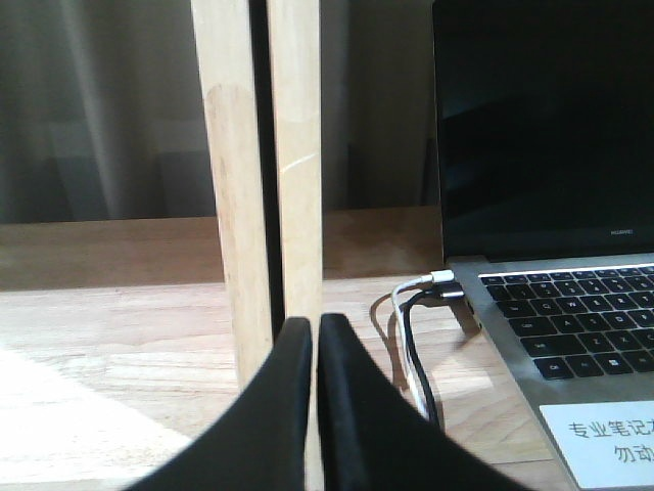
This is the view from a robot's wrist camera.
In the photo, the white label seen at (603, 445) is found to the right of the gripper.
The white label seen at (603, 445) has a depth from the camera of 0.265 metres.
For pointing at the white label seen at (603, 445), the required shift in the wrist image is down.
